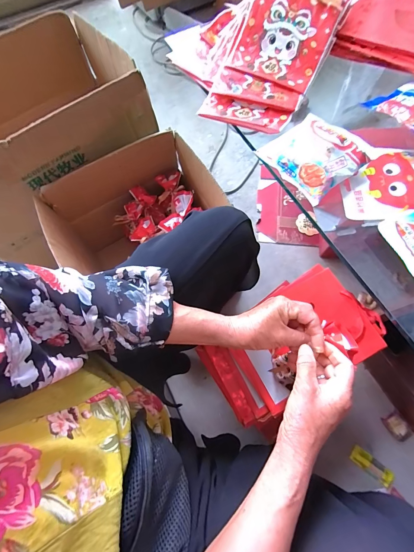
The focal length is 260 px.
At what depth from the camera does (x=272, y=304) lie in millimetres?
342

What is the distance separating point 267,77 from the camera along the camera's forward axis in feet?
1.457

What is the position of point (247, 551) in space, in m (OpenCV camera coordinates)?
(0.036, 0.243, 0.229)

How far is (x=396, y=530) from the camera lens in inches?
10.38

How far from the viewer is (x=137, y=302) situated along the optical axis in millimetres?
304

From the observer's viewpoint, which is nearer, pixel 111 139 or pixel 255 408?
pixel 255 408

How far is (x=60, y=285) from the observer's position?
0.918 feet

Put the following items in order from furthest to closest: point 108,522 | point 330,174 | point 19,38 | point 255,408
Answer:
point 19,38, point 255,408, point 330,174, point 108,522

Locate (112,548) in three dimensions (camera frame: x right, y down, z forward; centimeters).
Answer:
(-7.9, 22.6, 21.6)

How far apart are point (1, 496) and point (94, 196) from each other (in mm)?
666

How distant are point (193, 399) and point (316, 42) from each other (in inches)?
32.22

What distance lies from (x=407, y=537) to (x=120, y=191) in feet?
2.691

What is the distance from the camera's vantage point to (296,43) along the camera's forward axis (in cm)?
43.7

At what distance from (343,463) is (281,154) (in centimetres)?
75.1

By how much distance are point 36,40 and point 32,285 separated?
0.818 meters

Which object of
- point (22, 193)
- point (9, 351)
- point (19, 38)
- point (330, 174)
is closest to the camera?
point (9, 351)

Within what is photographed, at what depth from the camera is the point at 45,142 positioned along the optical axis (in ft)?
1.909

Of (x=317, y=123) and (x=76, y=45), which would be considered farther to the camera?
(x=76, y=45)

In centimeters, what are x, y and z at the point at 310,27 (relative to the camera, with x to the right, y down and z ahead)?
(17.3, -41.4, 43.4)

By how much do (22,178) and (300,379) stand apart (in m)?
0.682

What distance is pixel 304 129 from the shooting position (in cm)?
36.7

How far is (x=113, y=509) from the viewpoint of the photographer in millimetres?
237

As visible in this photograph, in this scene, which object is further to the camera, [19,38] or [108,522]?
[19,38]
